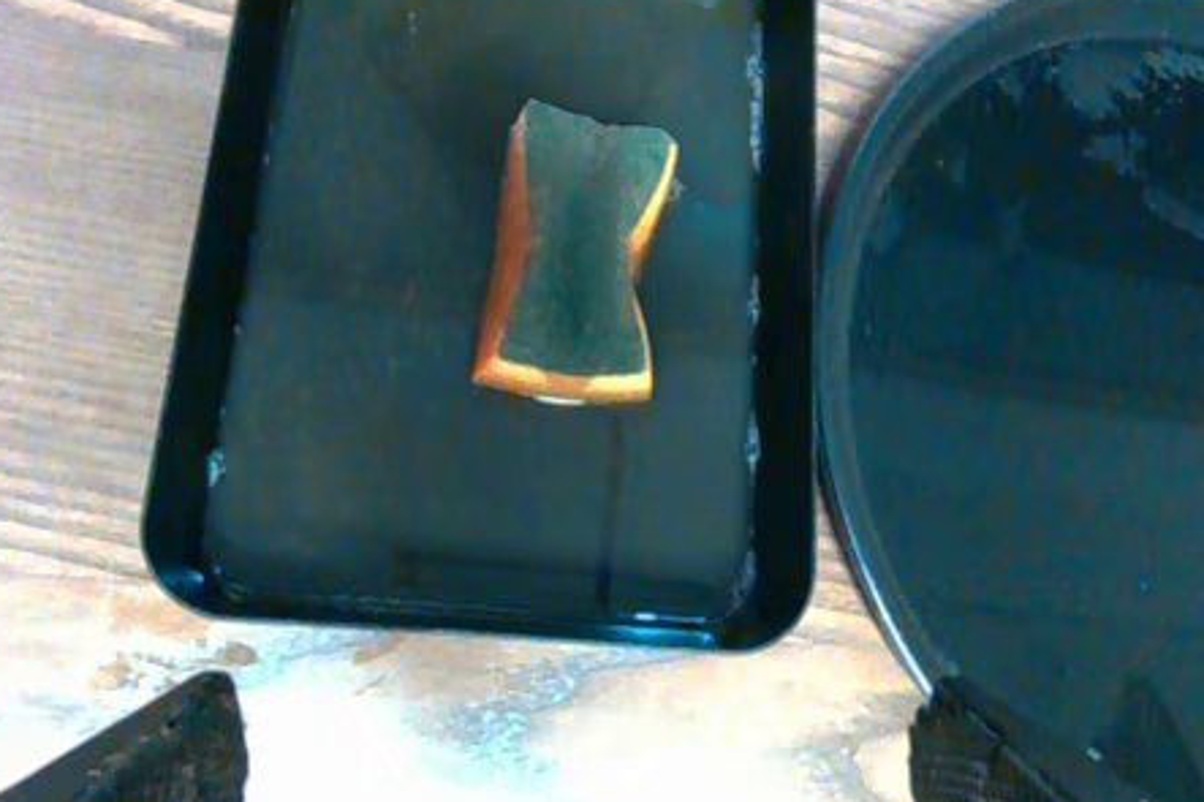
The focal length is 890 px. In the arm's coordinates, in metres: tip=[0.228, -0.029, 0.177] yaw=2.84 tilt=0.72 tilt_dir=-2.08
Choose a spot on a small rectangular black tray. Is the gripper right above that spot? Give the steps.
Small rectangular black tray: at (197, 411)
Spot straight below the gripper: (462, 664)
Offset right in the picture ≈ -0.081 m
Offset up in the picture ≈ 0.071 m
Picture right, in the arm's axes = (cos(yaw), sin(yaw)) = (cos(2.84), sin(2.84)) = (-0.955, 0.297)
Picture up, in the arm's axes = (-sin(yaw), cos(yaw)) = (-0.297, -0.955)
Move = offset right × picture right + offset up × picture up = -0.081 × (-0.955, 0.297) + 0.071 × (-0.297, -0.955) = (0.056, -0.092) m
New position = tip + move = (0.228, -0.029) + (0.056, -0.092) = (0.284, -0.121) m
Length of the move = √(0.056² + (-0.092)²) = 0.108 m
Lined up (within 0.02 m)? 0.108 ≥ 0.02, so no
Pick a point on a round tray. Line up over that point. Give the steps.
Round tray: at (1145, 439)
Spot straight below the gripper: (462, 664)
Offset right in the picture ≈ 0.253 m
Offset up in the picture ≈ 0.084 m
Picture right, in the arm's axes = (cos(yaw), sin(yaw)) = (cos(2.84), sin(2.84)) = (-0.955, 0.297)
Picture up, in the arm's axes = (-sin(yaw), cos(yaw)) = (-0.297, -0.955)
Move = offset right × picture right + offset up × picture up = 0.253 × (-0.955, 0.297) + 0.084 × (-0.297, -0.955) = (-0.267, -0.005) m
New position = tip + move = (0.228, -0.029) + (-0.267, -0.005) = (-0.039, -0.034) m
Length of the move = √((-0.267)² + (-0.005)²) = 0.267 m
Already lined up (within 0.02 m)? 0.267 ≥ 0.02, so no
